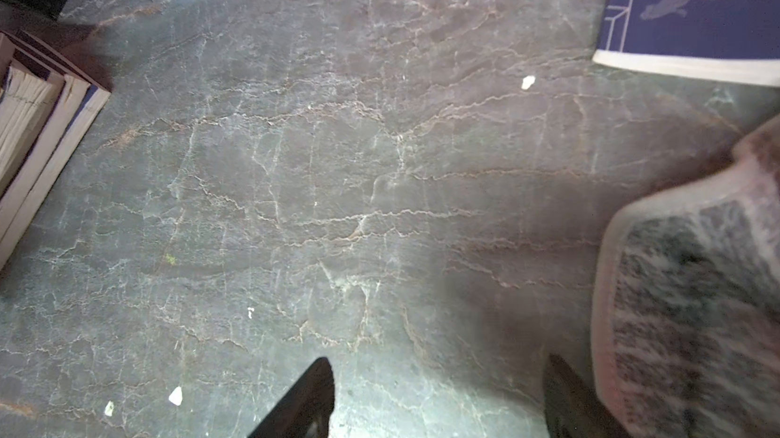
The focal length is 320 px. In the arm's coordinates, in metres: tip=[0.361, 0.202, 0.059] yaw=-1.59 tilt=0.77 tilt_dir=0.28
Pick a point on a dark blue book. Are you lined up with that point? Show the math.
Dark blue book: at (744, 1)
Where the gripper would land, going straight down: (466, 351)
Error right in the image: about 0.118 m
Error up in the image: about 0.128 m
Image right, in the arm's axes = (cos(yaw), sin(yaw)) = (cos(-1.59), sin(-1.59)) = (-0.019, -1.000)
Image up, in the arm's axes = (-sin(yaw), cos(yaw)) = (1.000, -0.019)
Move = error right * image right + error up * image up = 0.118 * (-0.019, -1.000) + 0.128 * (1.000, -0.019) = (0.126, -0.120) m
Target = tip + move = (0.361, 0.202) + (0.126, -0.120) = (0.487, 0.082) m
Length of the move = sqrt(0.126^2 + (-0.120)^2) = 0.174 m
Lined up (within 0.02 m)? 0.174 >= 0.02, so no
